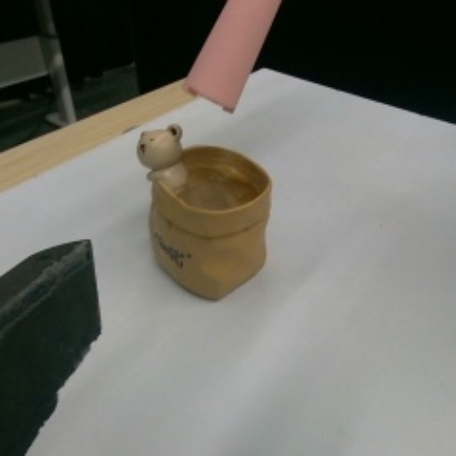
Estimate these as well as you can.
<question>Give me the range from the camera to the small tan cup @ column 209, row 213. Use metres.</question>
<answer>approx. 0.236 metres</answer>
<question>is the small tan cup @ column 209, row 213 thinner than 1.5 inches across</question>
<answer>no</answer>
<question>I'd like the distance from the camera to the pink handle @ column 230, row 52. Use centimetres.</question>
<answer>approx. 19.6 centimetres</answer>
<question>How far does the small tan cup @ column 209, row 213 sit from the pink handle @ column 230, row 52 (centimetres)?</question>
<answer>approx. 8.7 centimetres</answer>
